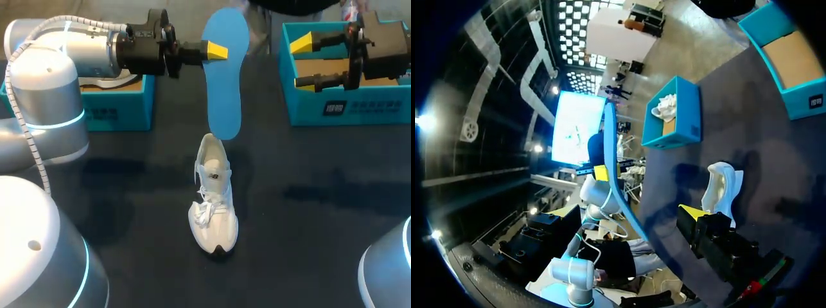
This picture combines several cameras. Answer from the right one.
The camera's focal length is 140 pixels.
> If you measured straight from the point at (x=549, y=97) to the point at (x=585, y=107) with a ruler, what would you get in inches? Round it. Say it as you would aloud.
two hundred thirty-five inches
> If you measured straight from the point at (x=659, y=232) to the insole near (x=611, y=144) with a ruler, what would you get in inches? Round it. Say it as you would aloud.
twenty-eight inches
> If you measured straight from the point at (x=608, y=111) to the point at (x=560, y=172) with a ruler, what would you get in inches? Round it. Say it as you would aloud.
two hundred eighty-four inches
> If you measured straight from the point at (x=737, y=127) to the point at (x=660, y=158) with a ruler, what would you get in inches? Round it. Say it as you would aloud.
twenty-two inches
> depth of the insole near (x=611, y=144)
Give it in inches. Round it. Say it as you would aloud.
seven inches
